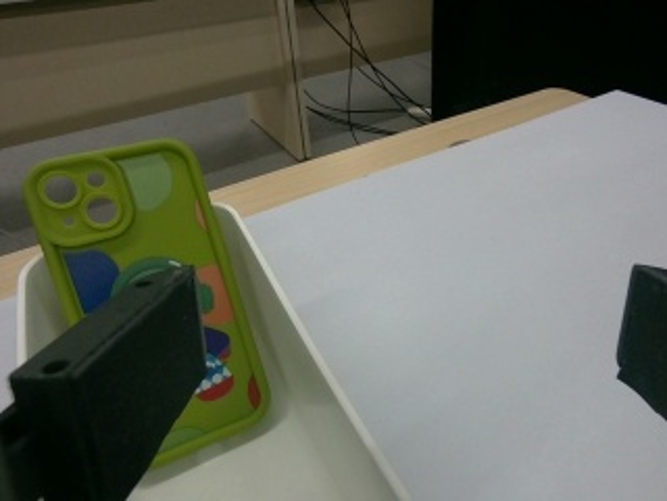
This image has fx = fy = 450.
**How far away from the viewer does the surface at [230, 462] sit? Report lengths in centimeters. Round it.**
23

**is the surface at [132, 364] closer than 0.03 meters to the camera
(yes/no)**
no

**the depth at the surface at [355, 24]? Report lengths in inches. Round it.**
65

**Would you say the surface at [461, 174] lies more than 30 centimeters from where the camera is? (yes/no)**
yes

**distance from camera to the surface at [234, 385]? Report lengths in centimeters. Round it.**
24

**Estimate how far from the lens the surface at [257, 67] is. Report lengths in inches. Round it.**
64

